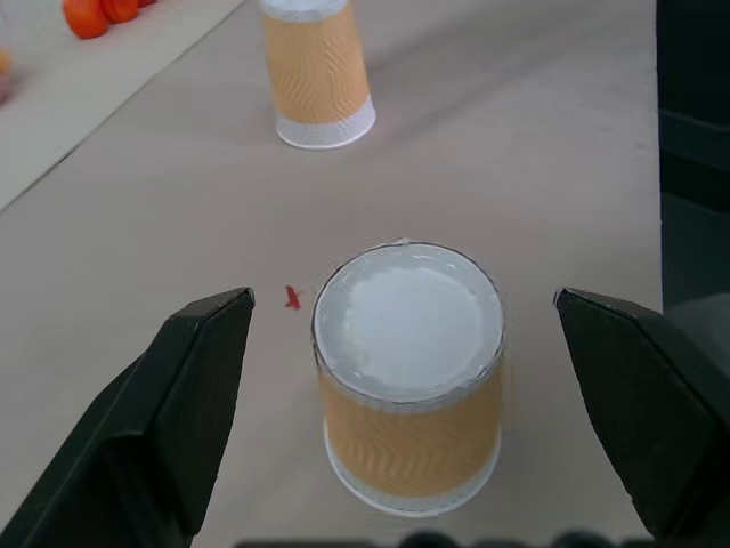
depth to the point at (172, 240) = 26.6 centimeters
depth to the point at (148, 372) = 6.7 centimeters
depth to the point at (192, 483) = 6.9 centimeters
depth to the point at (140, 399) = 6.3 centimeters
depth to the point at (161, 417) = 6.1 centimeters
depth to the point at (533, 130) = 29.9 centimeters
